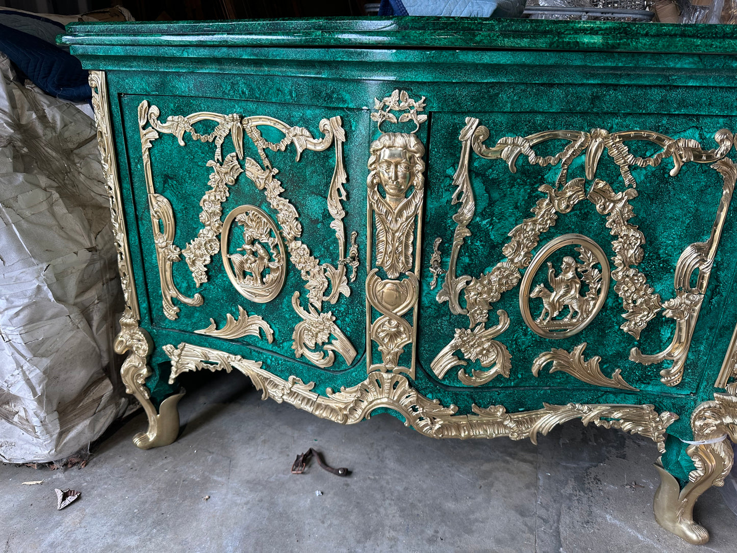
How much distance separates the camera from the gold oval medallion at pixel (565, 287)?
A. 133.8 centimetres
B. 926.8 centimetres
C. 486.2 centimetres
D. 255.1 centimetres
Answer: A. 133.8 centimetres
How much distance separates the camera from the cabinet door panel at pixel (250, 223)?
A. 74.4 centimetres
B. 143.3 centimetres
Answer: B. 143.3 centimetres
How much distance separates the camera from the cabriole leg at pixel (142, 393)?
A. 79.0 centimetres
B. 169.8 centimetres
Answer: B. 169.8 centimetres
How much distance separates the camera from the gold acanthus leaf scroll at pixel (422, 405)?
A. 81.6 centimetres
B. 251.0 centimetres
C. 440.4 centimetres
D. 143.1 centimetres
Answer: D. 143.1 centimetres
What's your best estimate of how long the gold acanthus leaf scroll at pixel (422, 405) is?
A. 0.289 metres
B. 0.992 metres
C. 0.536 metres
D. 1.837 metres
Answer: B. 0.992 metres
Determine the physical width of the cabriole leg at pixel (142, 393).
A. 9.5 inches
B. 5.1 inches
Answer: B. 5.1 inches
